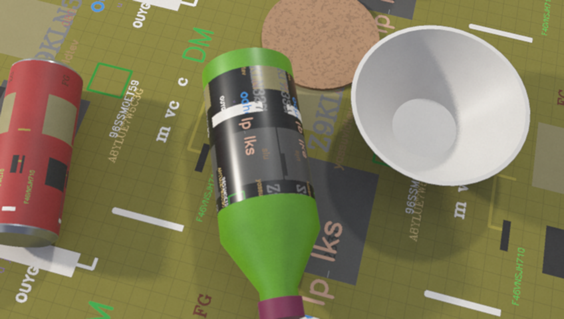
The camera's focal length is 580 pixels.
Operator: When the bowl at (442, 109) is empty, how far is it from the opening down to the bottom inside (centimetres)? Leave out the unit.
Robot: 4.6
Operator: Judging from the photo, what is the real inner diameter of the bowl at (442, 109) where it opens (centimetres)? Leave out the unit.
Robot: 12.6
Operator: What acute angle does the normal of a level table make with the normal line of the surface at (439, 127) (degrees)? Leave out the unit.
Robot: 0
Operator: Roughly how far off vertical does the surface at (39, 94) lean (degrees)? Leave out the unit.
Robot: 74
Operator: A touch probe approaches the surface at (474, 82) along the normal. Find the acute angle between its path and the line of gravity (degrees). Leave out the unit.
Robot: 51
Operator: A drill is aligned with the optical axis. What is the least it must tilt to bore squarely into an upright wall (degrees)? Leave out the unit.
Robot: 68
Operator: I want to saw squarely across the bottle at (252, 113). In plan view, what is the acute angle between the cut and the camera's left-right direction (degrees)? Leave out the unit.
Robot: 13
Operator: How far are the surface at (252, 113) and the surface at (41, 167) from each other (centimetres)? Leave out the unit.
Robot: 15.1
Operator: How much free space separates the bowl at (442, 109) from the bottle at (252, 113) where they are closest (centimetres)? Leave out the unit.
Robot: 3.8
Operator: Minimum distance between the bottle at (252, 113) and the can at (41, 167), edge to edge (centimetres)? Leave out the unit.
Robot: 9.5
